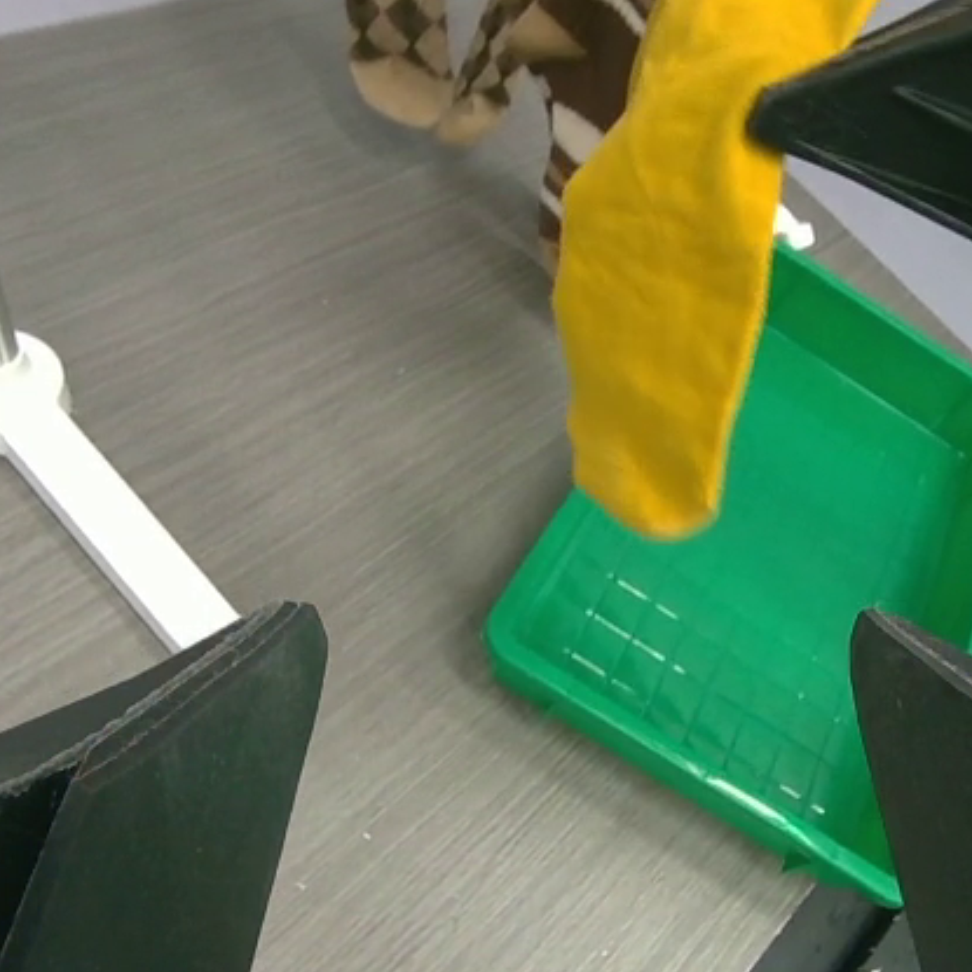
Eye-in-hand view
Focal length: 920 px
Operator: If I tell someone to run a cable straight from the camera to one object, which needs less cable, the yellow sock at (668, 209) or the striped sock at (575, 38)? Return JSON.
Robot: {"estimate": "the yellow sock"}
Operator: Dragging both straight at the camera, does the striped sock at (575, 38) reach it before the yellow sock at (668, 209)? Return JSON.
Robot: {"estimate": "no"}
